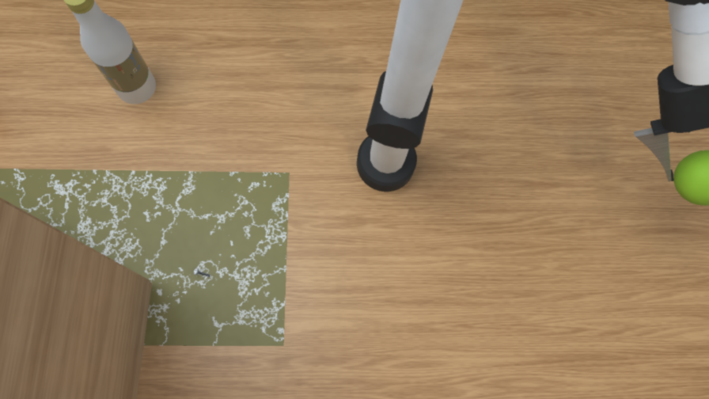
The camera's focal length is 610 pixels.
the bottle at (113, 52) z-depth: 78.5 cm.
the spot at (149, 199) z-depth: 87.6 cm.
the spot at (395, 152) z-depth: 78.7 cm.
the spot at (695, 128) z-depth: 60.8 cm.
